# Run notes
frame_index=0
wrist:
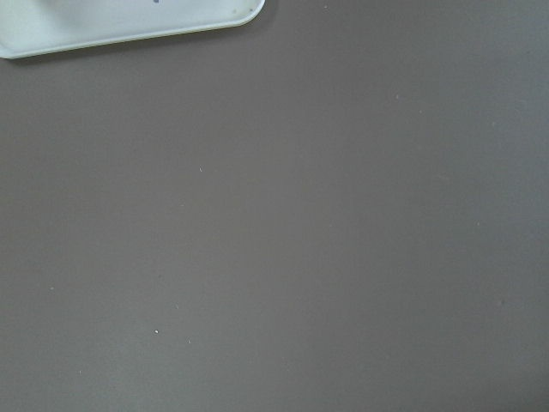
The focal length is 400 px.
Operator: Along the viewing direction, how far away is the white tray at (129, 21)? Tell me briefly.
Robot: Maybe 404 millimeters.
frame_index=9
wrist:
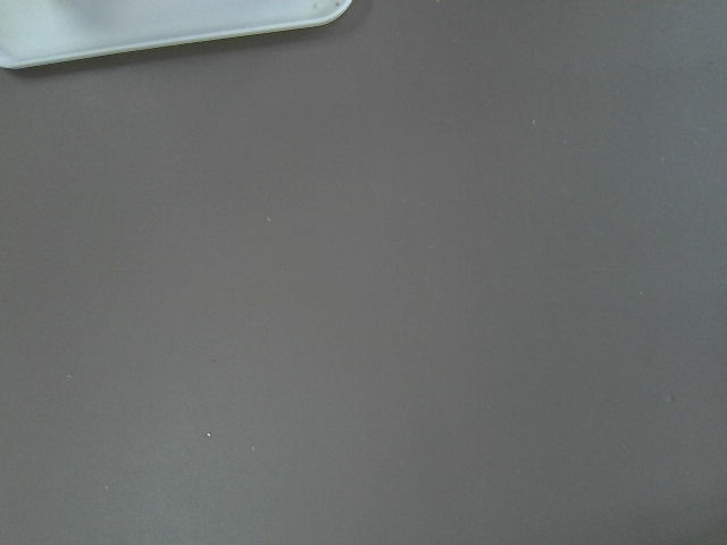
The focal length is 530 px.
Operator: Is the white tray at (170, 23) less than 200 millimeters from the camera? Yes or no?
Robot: no
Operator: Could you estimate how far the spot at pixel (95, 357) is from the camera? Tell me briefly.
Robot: Its depth is about 430 millimeters.
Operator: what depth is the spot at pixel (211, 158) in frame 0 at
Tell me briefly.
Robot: Roughly 411 millimeters from the viewpoint.
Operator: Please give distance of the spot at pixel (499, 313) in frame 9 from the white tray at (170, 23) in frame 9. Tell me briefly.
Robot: Around 330 millimeters, point to point.
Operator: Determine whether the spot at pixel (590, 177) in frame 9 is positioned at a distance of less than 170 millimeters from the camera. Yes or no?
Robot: no
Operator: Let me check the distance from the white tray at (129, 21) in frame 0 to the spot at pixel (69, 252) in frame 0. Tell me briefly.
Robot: 252 millimeters or so.
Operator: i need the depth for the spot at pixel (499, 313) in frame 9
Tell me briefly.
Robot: It's about 396 millimeters away.
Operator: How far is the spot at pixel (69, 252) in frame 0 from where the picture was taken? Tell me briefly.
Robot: Depth: 434 millimeters.
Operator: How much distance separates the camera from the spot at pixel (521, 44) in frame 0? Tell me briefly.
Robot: Roughly 374 millimeters from the viewpoint.
